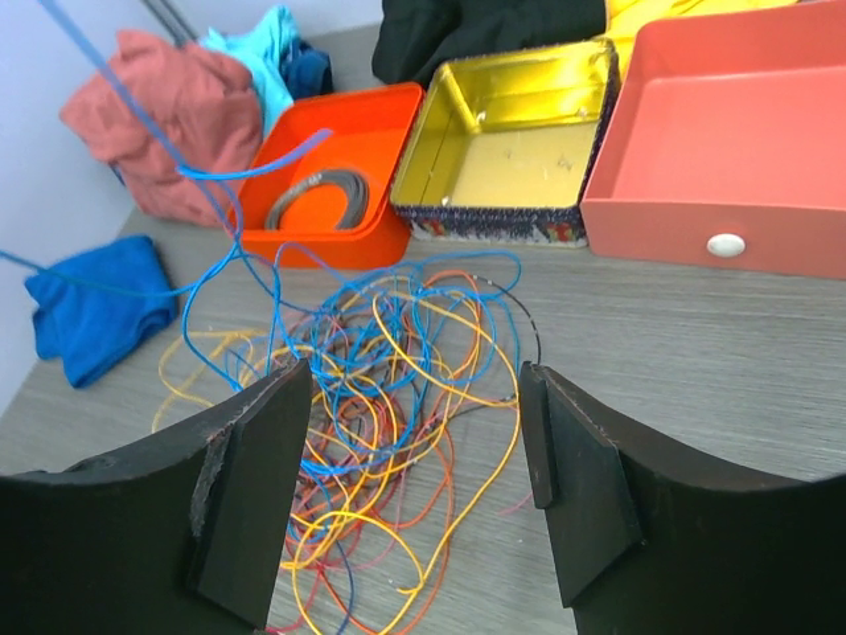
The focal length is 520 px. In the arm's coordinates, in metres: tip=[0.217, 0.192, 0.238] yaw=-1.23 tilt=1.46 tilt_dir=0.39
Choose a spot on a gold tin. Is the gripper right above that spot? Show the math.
Gold tin: pixel (509, 126)
Where the gripper would land: (565, 524)
Gap right in the image ≈ 0.001 m
Gap up in the image ≈ 0.365 m
Image right, in the arm's axes = (cos(yaw), sin(yaw)) = (cos(-1.23), sin(-1.23)) = (0.334, -0.942)
Image up, in the arm's axes = (-sin(yaw), cos(yaw)) = (0.942, 0.334)
Move = gap right × image right + gap up × image up = 0.001 × (0.334, -0.942) + 0.365 × (0.942, 0.334) = (0.344, 0.121) m
Goal = tip + move = (0.217, 0.192) + (0.344, 0.121) = (0.561, 0.313) m
Length of the move = √(0.344² + 0.121²) = 0.365 m
Lined up (within 0.02 m)? 0.365 ≥ 0.02, so no
